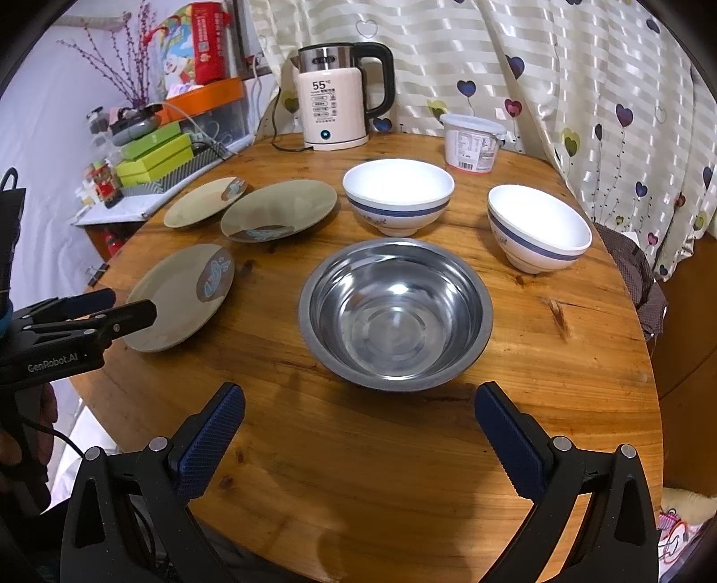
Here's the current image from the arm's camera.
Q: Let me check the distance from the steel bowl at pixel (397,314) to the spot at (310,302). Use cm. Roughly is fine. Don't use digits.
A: seven centimetres
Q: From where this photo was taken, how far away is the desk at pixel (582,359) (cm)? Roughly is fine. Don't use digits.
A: seventeen centimetres
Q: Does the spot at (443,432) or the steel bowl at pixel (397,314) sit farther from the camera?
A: the steel bowl at pixel (397,314)
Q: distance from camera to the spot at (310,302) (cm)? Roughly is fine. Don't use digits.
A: eighteen centimetres
